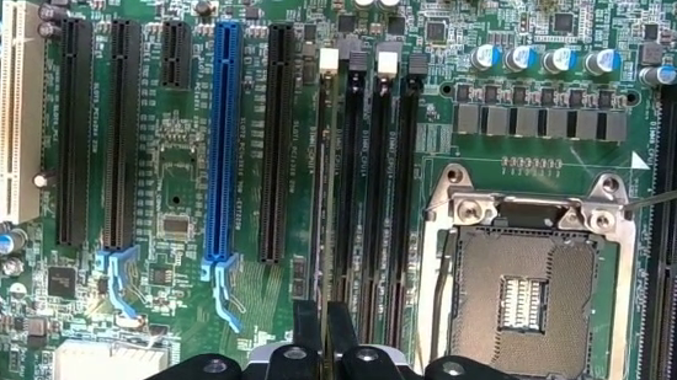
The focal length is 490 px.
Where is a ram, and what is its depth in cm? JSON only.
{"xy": [323, 202], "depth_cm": 18.8}
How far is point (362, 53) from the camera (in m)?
0.168
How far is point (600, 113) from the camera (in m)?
0.173
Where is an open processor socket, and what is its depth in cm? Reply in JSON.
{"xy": [523, 289], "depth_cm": 18.2}
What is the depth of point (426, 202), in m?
0.185
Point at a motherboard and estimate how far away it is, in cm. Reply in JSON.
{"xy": [172, 178], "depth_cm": 19.5}
